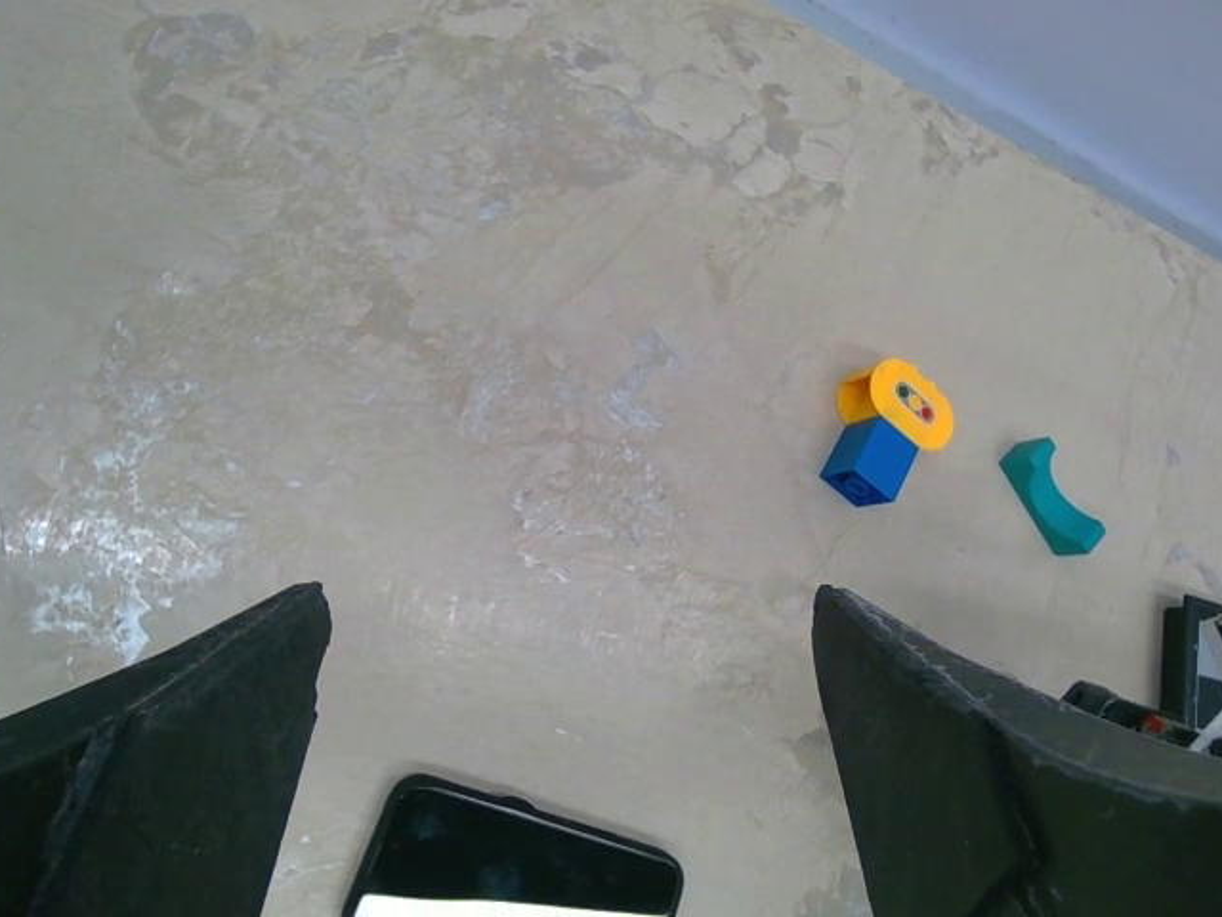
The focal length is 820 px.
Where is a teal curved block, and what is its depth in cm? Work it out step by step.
Pixel: (1070, 530)
Edges: (1019, 442), (1086, 553)
Apparent span = sqrt((1086 - 1019)^2 + (553 - 442)^2) = 130 px
Real span: about 8.2 cm
Distance from the camera = focal length * real span / apparent span = 820 * 8.2 / 130 = 51.7 cm
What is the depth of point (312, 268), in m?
0.384
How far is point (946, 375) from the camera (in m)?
0.523
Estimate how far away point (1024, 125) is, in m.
0.588
